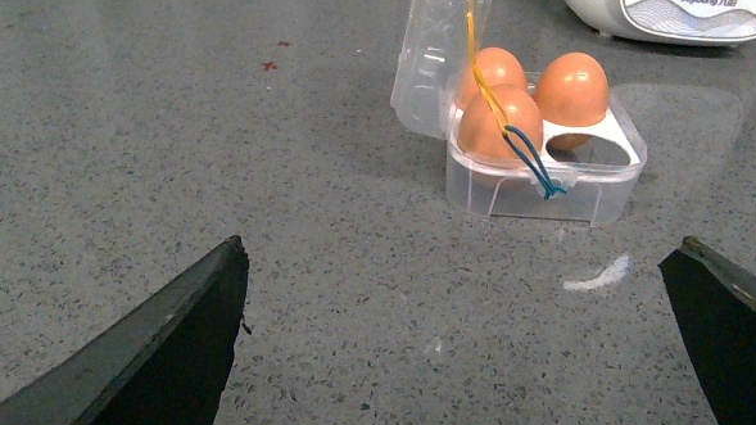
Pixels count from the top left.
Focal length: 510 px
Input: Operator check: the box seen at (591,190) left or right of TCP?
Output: right
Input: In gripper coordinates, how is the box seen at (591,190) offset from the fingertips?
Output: 0.078 m to the right; 0.072 m down; 0.126 m forward
